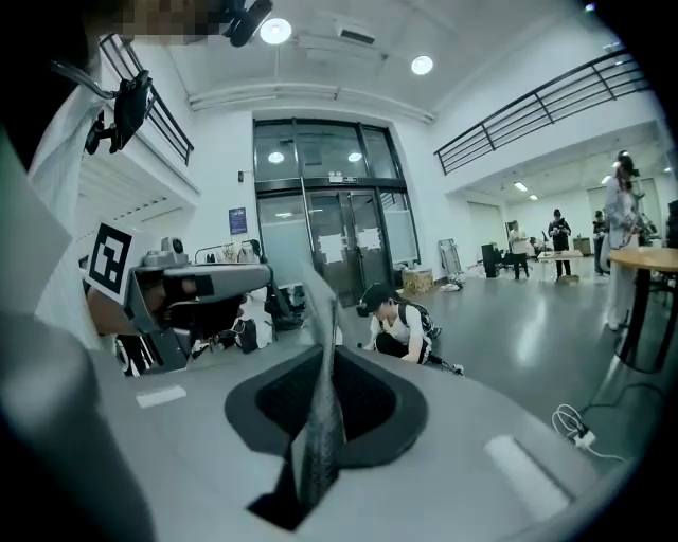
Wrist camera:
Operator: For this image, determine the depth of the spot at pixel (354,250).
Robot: Maybe 337.1cm.
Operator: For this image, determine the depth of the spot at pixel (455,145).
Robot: Maybe 309.0cm.
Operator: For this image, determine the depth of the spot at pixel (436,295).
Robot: Maybe 284.2cm.
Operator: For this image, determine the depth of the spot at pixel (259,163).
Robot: Maybe 280.5cm.
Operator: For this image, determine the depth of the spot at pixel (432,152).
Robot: Maybe 372.5cm.
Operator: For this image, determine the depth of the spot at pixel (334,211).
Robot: Maybe 325.8cm.
